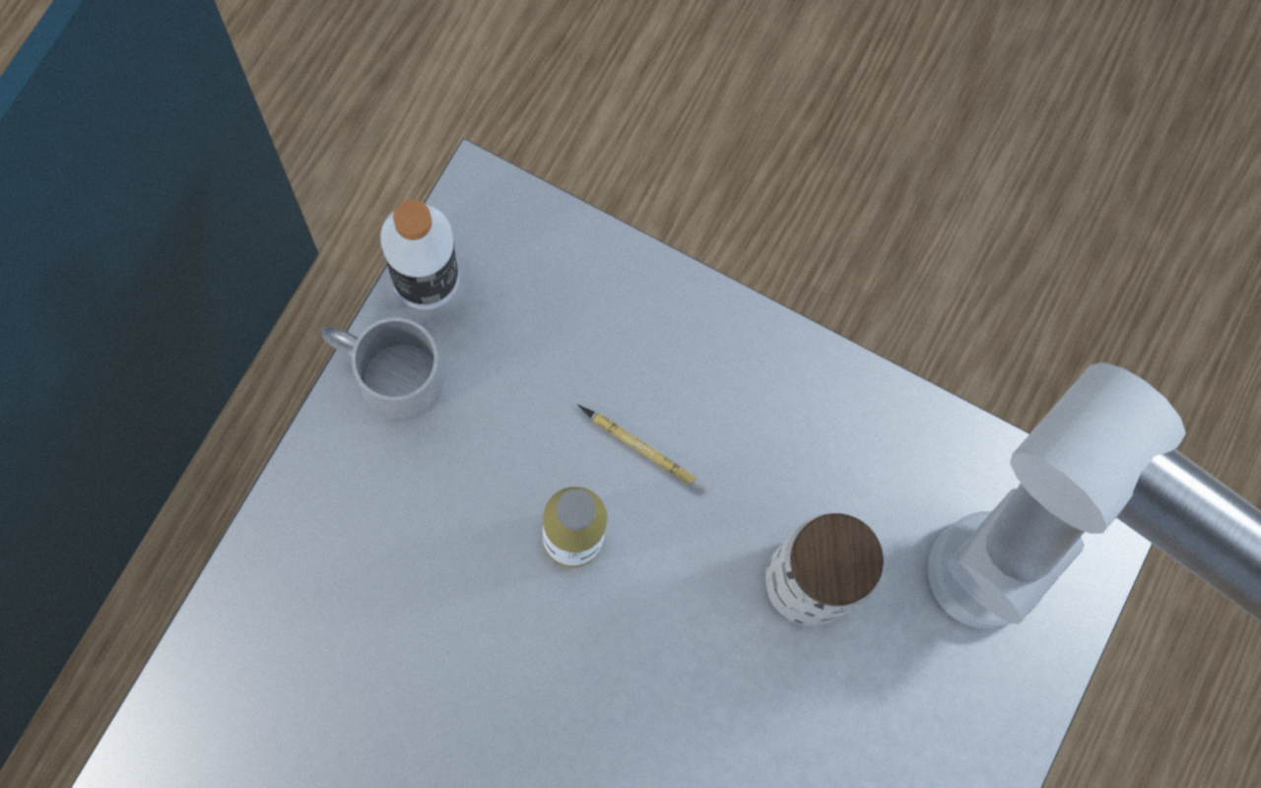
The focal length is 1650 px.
In this photo, does pixel 1155,444 lie less than 0.48 metres from the point the shot was taken from?
Answer:
no
Please tell me the depth of the bottle at 573,526 as seen from the camera. In metres, please. Digits only.
Answer:
1.27
What is the Euclidean distance between the mug at 393,366 and pixel 956,524, in metres? Digits only.
Answer:
0.50
